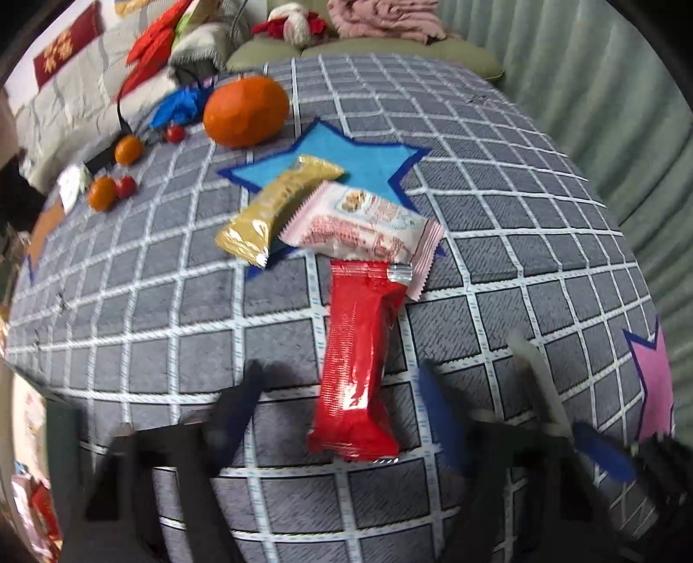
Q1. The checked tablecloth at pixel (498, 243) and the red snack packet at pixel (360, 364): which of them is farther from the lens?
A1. the checked tablecloth

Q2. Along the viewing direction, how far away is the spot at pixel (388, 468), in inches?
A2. 4.0 inches

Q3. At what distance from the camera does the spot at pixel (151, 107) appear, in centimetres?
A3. 27.7 centimetres

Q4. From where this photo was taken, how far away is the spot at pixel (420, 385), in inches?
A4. 4.3 inches

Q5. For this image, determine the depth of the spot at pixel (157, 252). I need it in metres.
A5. 0.155 metres

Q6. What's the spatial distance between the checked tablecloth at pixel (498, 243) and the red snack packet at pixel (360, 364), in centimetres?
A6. 12.2 centimetres

